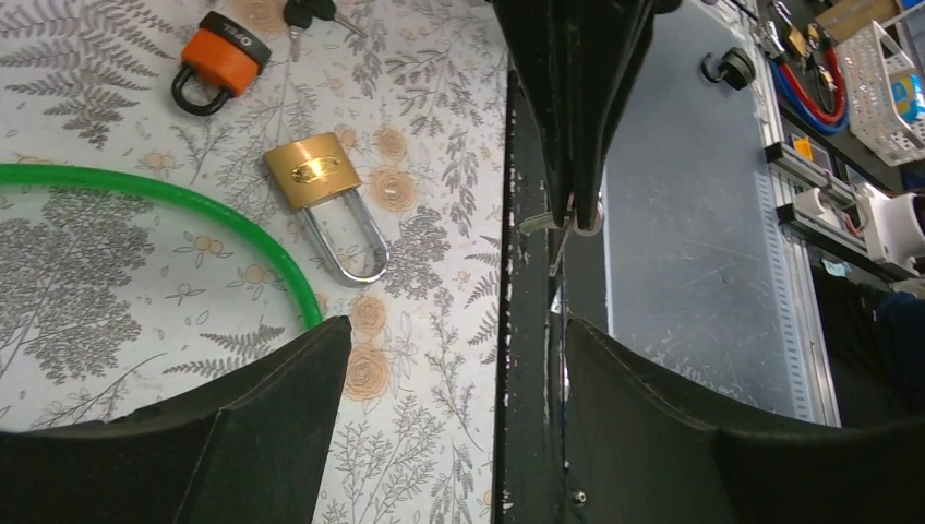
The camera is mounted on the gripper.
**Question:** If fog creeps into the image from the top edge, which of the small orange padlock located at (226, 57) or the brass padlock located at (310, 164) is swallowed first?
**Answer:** the small orange padlock

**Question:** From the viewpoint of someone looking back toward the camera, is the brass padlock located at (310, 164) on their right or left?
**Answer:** right

